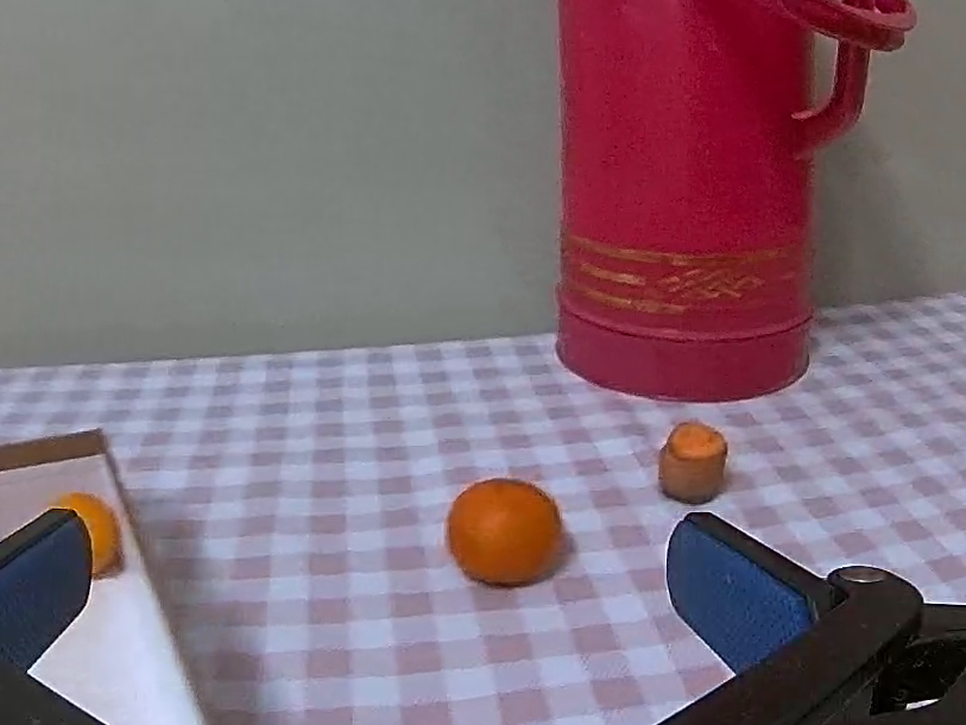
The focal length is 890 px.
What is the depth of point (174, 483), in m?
0.400
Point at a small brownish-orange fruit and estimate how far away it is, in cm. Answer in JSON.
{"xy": [692, 461], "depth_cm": 34.6}
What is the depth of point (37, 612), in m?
0.114
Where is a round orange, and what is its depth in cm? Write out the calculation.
Position in the image: (503, 533)
Opposite edges: (444, 533), (566, 533)
Apparent size = 566 − 444 = 122 px
True size ≈ 4.4 cm
Depth = focal length × true size ÷ apparent size = 890 × 4.4 ÷ 122 = 32.1 cm
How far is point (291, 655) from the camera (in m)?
0.281
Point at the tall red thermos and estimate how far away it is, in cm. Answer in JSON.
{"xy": [696, 90], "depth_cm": 40.9}
